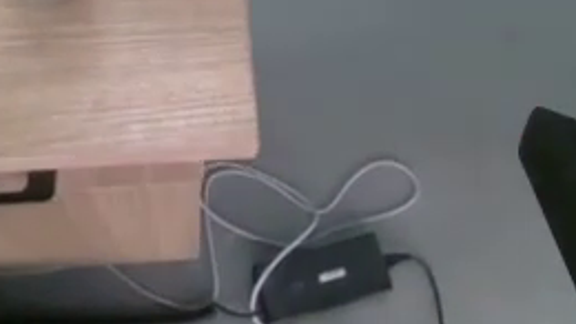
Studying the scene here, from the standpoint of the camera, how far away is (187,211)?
0.71 meters

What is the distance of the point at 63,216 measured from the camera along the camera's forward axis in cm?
67.6

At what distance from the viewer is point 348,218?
1.22 metres

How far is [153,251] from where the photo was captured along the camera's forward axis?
0.92m

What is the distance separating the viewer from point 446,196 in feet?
4.12

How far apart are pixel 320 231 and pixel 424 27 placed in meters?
0.42

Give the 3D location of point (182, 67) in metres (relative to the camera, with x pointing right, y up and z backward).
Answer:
(-0.068, 0.061, -0.464)

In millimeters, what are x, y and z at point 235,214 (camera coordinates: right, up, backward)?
(-87, -84, -1180)

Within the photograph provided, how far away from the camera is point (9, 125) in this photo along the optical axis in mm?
438

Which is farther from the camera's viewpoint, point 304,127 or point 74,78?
point 304,127

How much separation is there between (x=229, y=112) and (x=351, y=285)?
0.71 m

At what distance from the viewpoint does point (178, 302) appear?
112.1 cm

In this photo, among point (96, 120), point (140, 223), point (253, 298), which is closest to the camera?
point (96, 120)

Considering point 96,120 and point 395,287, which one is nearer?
point 96,120

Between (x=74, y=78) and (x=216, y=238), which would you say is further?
(x=216, y=238)

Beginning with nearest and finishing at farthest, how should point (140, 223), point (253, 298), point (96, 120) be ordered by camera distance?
point (96, 120) → point (140, 223) → point (253, 298)

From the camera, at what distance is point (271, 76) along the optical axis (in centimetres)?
127.4

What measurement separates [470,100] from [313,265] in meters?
0.42

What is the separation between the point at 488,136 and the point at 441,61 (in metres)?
0.15

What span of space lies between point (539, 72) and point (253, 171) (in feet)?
1.76

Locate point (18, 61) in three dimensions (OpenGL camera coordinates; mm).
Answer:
(-173, 65, -450)

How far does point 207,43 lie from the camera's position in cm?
47.1

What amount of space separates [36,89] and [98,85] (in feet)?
0.13
